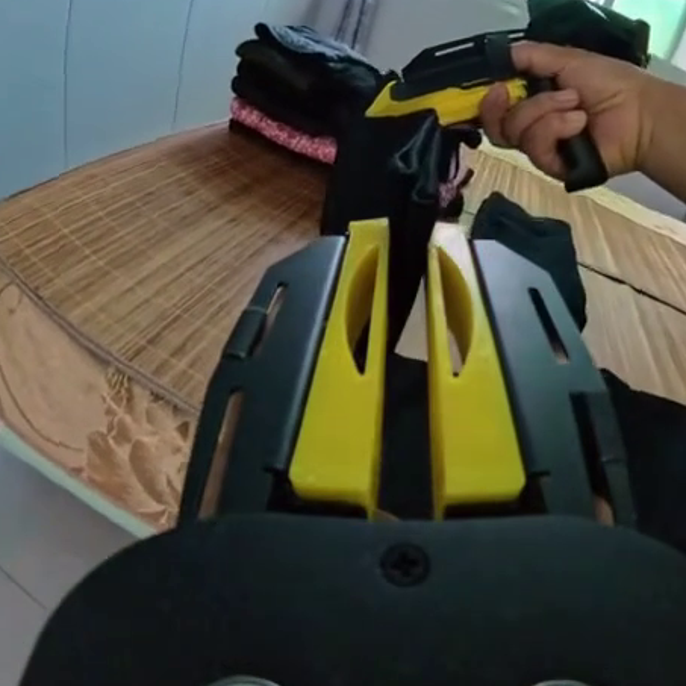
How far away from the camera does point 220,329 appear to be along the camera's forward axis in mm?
688

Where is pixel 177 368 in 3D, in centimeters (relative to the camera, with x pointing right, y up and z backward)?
(-24.0, -4.4, -61.2)

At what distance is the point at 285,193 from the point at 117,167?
0.437 m

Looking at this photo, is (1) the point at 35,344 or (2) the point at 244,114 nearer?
(1) the point at 35,344

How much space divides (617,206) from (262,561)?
2.508 meters

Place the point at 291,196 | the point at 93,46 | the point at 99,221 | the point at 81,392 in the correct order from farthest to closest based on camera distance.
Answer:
the point at 93,46
the point at 291,196
the point at 99,221
the point at 81,392

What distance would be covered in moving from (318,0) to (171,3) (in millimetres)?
1605

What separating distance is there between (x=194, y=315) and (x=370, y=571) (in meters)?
0.687

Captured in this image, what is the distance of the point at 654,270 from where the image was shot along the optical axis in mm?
1387

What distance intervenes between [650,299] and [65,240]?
1631 mm

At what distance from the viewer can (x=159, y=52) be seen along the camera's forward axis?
1.835m

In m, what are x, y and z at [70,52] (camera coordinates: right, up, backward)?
(-1.272, 1.164, -1.388)

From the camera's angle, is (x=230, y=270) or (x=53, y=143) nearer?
(x=230, y=270)

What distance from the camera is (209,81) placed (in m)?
2.331

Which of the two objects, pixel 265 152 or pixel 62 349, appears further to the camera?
pixel 265 152

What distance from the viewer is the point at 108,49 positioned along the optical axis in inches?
61.17

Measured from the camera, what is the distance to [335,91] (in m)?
1.046

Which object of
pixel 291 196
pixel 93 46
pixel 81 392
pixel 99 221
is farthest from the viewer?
pixel 93 46

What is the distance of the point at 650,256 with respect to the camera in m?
1.506

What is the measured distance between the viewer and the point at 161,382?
1.937 feet

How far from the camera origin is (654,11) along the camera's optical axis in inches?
77.82

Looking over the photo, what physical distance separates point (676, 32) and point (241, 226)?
3610 millimetres

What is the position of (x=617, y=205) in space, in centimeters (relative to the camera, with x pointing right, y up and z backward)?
(151.3, 70.0, -195.0)
